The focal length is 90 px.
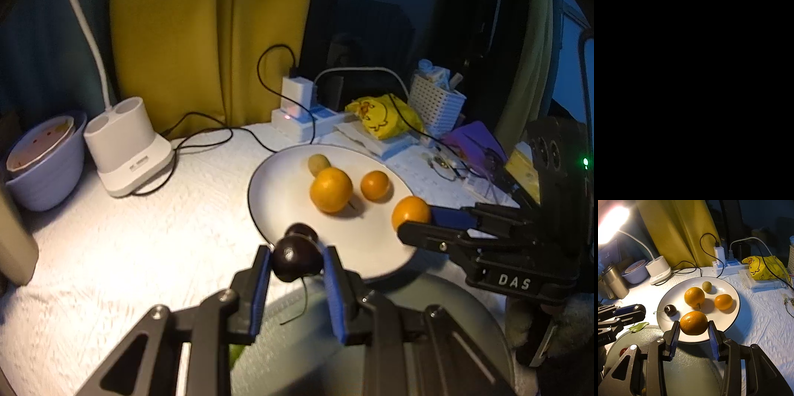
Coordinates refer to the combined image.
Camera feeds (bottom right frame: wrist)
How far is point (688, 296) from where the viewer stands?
0.19 metres

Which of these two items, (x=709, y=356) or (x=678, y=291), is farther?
(x=678, y=291)

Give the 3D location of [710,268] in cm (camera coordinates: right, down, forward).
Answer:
(5.4, -11.3, 34.2)

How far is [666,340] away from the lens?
77 mm

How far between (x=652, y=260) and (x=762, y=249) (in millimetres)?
480

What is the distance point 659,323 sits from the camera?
16.7 centimetres

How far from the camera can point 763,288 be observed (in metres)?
0.20

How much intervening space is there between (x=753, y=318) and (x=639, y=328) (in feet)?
0.88

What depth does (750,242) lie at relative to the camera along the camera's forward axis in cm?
22.6

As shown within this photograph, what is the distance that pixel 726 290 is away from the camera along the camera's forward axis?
0.682 feet

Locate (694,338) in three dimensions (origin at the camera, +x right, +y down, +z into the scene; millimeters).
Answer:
(-1, 66, 140)

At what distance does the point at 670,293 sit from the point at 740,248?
24.6 centimetres

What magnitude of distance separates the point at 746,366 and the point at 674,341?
0.233ft

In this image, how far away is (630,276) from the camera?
0.33 meters

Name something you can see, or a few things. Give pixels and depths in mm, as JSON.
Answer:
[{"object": "green leaf", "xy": [638, 326], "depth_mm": 203}, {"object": "orange", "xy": [693, 323], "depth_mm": 108}, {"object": "steel tumbler", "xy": [614, 282], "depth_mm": 272}, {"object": "small greenish fruit", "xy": [707, 286], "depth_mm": 223}, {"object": "yellow bag", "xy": [764, 268], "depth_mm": 172}, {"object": "lilac bowl", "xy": [635, 273], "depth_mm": 331}]

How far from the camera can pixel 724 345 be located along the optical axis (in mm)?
73

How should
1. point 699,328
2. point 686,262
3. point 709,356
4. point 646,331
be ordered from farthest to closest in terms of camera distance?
point 686,262
point 646,331
point 709,356
point 699,328

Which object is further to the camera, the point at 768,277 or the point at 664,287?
the point at 664,287
